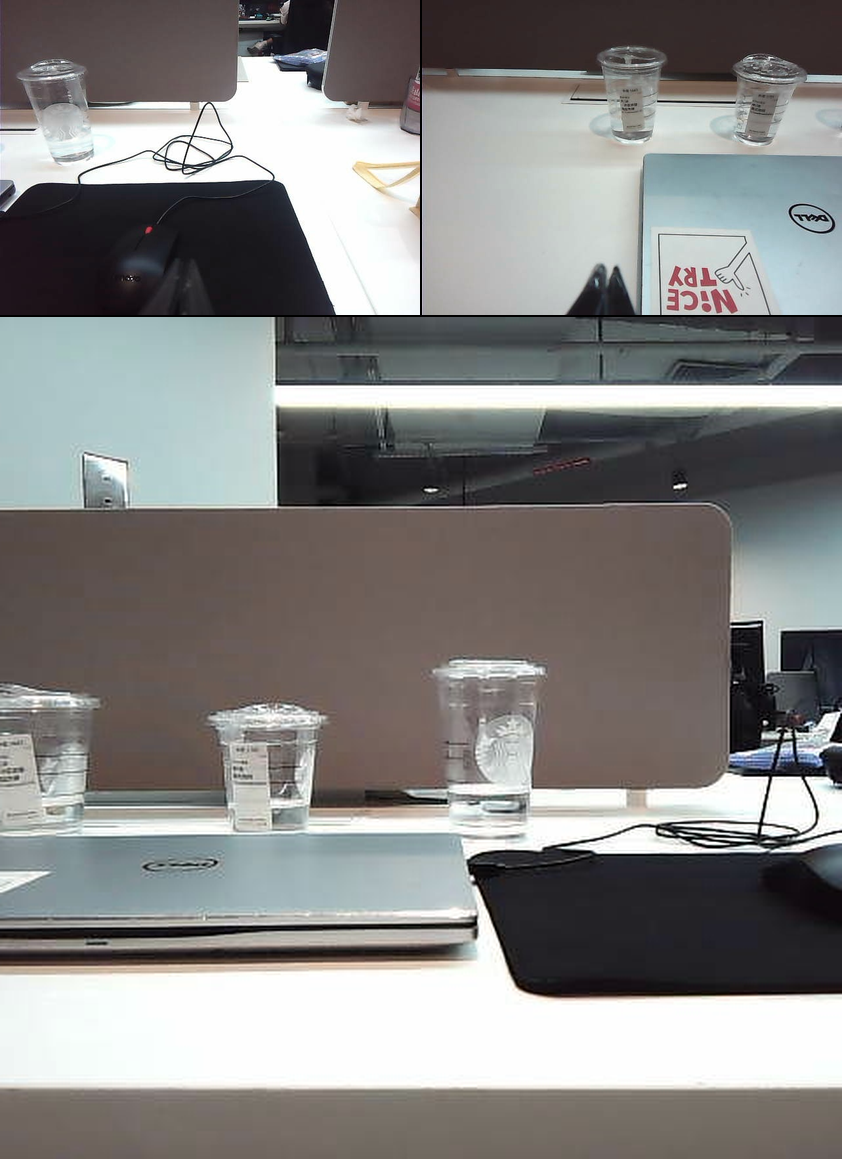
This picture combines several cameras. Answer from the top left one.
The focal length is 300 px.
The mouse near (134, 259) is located 7 in from the end effector's fingertips.
